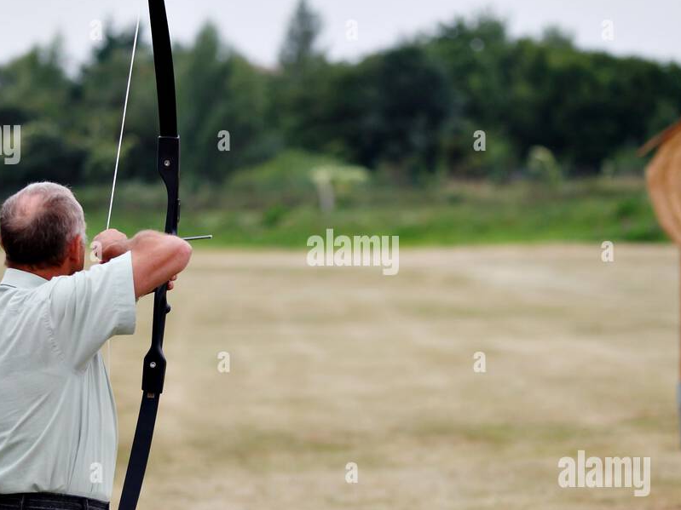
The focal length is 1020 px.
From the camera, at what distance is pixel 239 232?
94.0ft

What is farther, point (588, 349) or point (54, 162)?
point (54, 162)

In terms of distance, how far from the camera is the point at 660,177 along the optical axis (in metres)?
6.84

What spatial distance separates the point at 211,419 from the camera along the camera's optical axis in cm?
850

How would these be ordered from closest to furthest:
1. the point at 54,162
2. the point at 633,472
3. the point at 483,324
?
the point at 633,472, the point at 483,324, the point at 54,162

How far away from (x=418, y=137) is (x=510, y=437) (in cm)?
3229

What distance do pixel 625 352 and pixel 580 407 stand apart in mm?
2981

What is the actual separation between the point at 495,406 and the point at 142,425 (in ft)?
21.1

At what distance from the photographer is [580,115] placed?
4018 centimetres

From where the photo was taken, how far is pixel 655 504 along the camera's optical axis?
18.9 ft

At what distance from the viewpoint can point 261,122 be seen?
131 ft

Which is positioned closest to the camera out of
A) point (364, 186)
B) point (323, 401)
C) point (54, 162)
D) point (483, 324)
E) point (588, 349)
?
point (323, 401)

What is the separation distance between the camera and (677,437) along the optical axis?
748cm

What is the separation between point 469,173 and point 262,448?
105 feet

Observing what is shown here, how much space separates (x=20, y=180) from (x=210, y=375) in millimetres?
18152

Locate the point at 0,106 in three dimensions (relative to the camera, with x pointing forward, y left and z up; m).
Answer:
(27.24, 8.95, 3.90)

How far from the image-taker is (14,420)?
229cm

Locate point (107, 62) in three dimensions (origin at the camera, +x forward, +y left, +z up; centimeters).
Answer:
(3602, 809, 669)

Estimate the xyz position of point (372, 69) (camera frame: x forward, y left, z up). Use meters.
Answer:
(41.50, -1.27, 7.47)

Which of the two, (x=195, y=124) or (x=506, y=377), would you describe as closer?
(x=506, y=377)

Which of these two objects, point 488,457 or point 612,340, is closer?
point 488,457

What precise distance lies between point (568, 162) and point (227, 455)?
3513cm

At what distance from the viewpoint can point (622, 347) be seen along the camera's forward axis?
1177 cm
